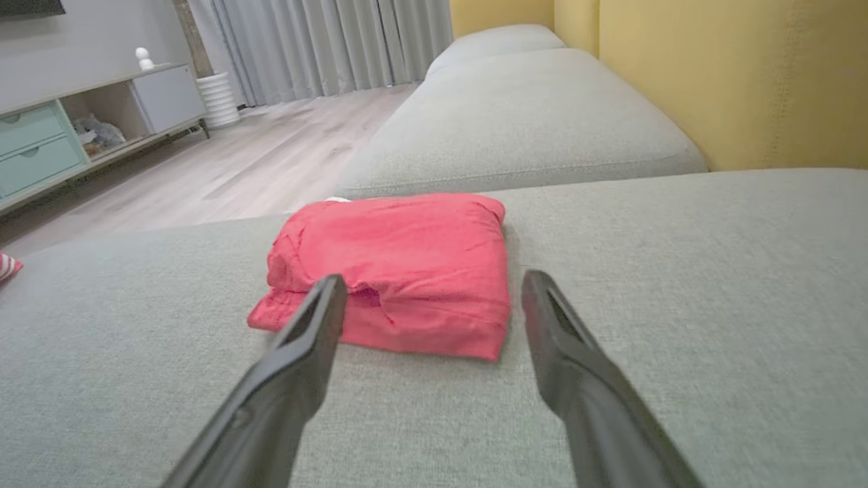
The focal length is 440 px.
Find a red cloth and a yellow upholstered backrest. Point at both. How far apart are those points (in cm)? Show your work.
Red cloth: at (414, 248), depth ~ 26.8 cm
Yellow upholstered backrest: at (796, 19), depth ~ 45.1 cm
Offset across the image ~ 47.3 cm
Depth offset = 45.1 - 26.8 = 18.3 cm
Total distance = sqrt(offset across the image**2 + depth offset**2) = sqrt(47.3**2 + 18.3**2) = 50.7 cm
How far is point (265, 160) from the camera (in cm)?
219.6
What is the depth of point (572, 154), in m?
0.60
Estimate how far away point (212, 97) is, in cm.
308.3
